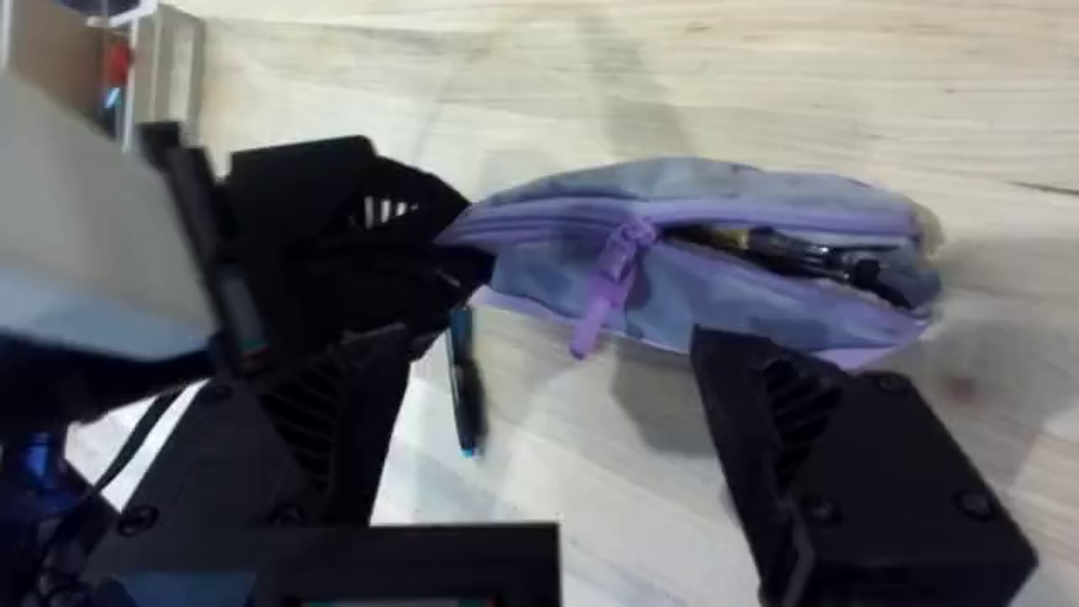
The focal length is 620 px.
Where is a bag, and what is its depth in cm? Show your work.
Pixel: (708, 289)
Edges: (489, 252), (934, 269)
Span in the image = √((934 - 489)² + (269 - 252)²) = 445 px
Physical span ≈ 17.4 cm
Depth = focal length × physical span / span in the image = 620 × 17.4 / 445 = 24.2 cm
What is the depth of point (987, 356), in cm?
24.9
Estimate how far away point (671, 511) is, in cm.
31.7
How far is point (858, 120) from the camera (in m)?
0.279
